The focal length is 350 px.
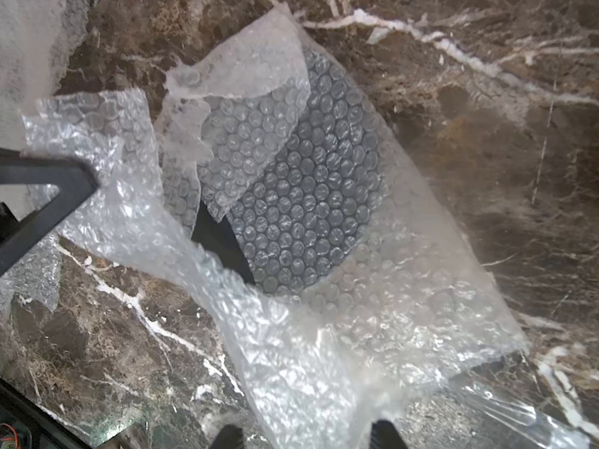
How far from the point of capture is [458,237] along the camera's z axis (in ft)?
0.652

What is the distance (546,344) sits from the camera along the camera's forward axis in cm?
18.2

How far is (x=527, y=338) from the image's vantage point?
18.5cm

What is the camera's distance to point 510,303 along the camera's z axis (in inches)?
7.42

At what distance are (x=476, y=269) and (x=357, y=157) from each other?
0.294ft

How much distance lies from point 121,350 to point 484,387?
30.3cm

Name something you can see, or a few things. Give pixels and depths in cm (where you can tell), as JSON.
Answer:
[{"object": "wrap", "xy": [321, 392]}, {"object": "black plate", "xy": [304, 177], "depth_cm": 19.5}]

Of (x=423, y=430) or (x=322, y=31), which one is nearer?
(x=423, y=430)

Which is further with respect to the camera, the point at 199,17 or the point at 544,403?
the point at 199,17

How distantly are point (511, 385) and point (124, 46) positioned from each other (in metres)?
0.369

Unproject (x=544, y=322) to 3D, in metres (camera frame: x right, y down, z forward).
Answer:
(0.131, 0.049, 0.182)

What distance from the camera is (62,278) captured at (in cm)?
35.9

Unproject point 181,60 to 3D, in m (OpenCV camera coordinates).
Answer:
(-0.092, -0.119, 0.281)

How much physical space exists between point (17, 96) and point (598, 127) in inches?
18.83

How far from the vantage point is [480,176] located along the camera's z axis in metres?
0.194

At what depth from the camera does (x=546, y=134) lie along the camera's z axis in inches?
7.10

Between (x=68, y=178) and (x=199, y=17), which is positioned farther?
(x=199, y=17)

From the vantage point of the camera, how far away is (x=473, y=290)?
19.5 cm
